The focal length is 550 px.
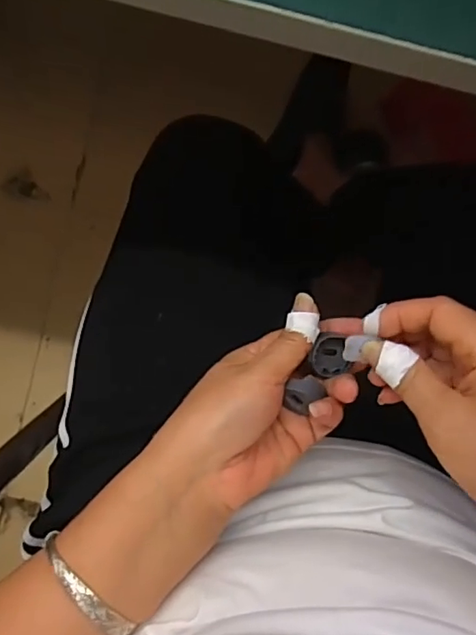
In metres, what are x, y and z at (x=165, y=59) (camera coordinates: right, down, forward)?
(-0.112, -0.411, 0.951)

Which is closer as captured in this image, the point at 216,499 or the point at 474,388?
the point at 474,388

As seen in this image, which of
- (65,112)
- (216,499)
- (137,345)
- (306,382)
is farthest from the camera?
(65,112)

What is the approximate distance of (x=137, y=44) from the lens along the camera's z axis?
95.1 cm

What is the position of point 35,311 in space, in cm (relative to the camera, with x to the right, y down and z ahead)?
(-35.0, -0.6, 100.5)

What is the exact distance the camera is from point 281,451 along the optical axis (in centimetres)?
30.7

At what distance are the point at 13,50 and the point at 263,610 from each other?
946 millimetres

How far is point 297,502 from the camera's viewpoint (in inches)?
12.76

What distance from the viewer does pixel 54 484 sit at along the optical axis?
17.09 inches

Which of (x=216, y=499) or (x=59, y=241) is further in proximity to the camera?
(x=59, y=241)

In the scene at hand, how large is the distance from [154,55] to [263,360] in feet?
2.632

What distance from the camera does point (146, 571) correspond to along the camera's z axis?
0.266 metres

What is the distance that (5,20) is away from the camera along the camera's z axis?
3.032 feet

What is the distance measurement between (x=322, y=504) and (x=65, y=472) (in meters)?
0.224

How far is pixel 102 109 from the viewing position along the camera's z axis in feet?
3.230

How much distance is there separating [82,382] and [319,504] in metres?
0.242

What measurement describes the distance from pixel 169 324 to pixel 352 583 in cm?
35.9

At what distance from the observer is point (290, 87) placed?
2.981 ft

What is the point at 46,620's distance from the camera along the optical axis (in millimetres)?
262

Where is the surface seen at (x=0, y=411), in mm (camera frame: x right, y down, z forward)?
(-407, 167, 980)

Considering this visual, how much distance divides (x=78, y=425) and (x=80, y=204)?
63.6 cm

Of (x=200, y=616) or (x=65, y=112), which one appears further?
(x=65, y=112)

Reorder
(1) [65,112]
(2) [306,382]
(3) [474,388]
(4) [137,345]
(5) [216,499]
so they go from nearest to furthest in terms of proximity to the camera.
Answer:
(3) [474,388] → (5) [216,499] → (2) [306,382] → (4) [137,345] → (1) [65,112]
